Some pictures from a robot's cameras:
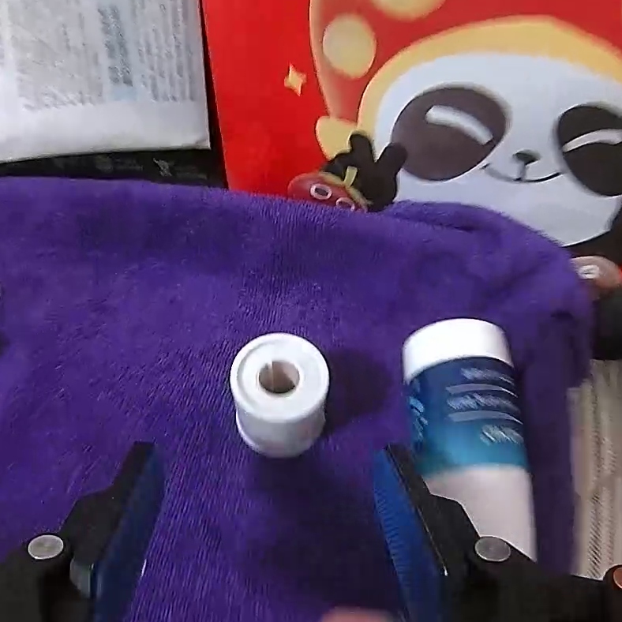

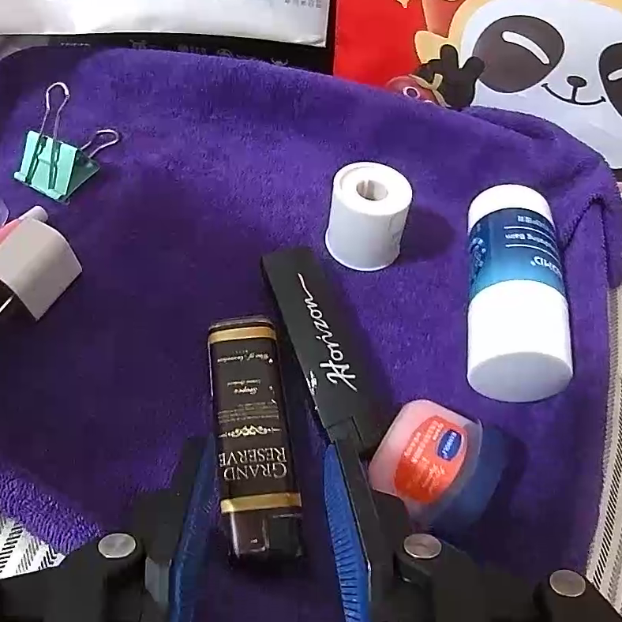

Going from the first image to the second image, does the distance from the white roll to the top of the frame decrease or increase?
decrease
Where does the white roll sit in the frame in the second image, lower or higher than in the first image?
higher
